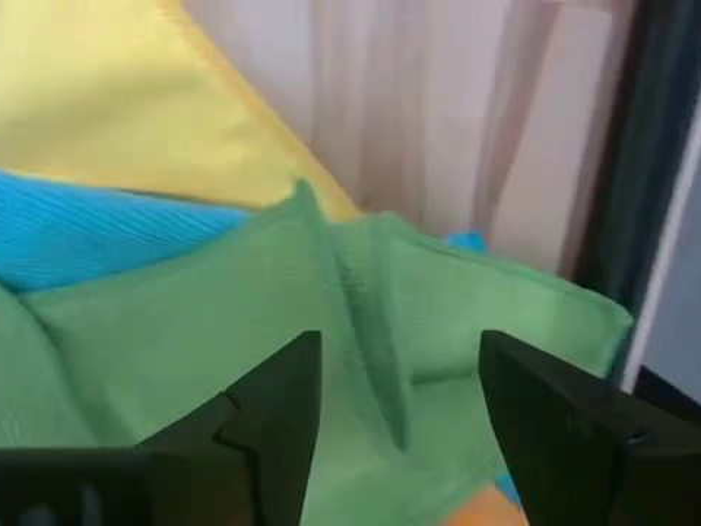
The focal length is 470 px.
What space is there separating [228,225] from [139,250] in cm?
2.8

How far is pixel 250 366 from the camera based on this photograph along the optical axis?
5.64 inches

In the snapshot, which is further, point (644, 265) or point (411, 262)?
point (644, 265)

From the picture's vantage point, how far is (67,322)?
0.14 metres

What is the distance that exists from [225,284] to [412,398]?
6.8cm

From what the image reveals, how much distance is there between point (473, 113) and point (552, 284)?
68mm

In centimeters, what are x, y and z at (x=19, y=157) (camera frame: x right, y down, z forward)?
(-10.1, -3.2, 14.4)

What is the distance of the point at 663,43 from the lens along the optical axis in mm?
170

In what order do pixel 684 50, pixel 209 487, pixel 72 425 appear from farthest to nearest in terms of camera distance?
pixel 684 50
pixel 72 425
pixel 209 487

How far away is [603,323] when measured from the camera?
0.17 meters

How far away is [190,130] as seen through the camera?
0.15m

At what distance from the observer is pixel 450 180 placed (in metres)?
0.18

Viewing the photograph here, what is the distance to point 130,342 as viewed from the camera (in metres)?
0.14

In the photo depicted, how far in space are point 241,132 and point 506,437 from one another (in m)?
0.12

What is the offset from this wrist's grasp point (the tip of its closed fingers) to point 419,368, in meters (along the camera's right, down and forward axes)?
(0.011, 0.016, 0.046)

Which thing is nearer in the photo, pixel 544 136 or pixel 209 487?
pixel 209 487

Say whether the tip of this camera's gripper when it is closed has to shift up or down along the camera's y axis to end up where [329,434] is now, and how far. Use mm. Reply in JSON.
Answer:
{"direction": "down", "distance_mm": 32}

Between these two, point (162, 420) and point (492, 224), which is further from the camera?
point (492, 224)

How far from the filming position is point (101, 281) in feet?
0.47

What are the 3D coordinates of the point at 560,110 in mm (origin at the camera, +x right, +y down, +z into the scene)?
(79, -57, 177)

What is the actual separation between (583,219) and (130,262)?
6.66 inches

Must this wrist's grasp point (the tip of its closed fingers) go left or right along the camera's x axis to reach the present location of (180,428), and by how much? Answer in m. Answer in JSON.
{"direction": "left", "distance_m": 0.034}

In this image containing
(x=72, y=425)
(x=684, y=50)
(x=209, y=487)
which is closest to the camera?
(x=209, y=487)

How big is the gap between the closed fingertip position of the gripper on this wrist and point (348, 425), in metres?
0.04

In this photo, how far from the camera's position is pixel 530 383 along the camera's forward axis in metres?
0.08

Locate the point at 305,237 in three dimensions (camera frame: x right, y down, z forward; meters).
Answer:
(-0.013, -0.007, 0.139)

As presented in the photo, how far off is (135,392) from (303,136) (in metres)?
0.10
